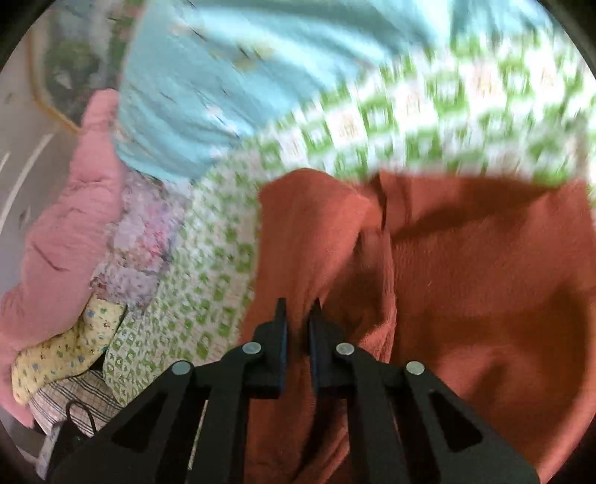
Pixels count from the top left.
Question: is the point at (x=414, y=290) closer than 30 centimetres to the camera
(Y/N)
Answer: Y

Question: Point to a light blue floral quilt, then give the depth in cm.
Answer: (x=261, y=74), 24 centimetres

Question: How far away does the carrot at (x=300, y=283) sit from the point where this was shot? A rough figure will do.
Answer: Not in the image

